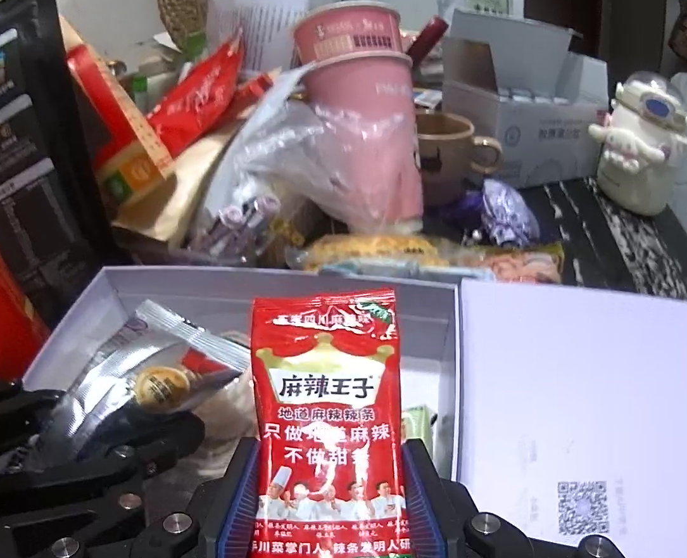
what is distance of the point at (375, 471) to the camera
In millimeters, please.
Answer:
105 mm
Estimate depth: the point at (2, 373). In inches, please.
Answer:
6.3 in
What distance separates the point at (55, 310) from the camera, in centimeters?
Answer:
23.5 cm
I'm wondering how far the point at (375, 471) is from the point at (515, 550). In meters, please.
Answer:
0.053 m
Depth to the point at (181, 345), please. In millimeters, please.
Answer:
150 mm
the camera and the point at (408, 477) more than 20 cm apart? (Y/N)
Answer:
N
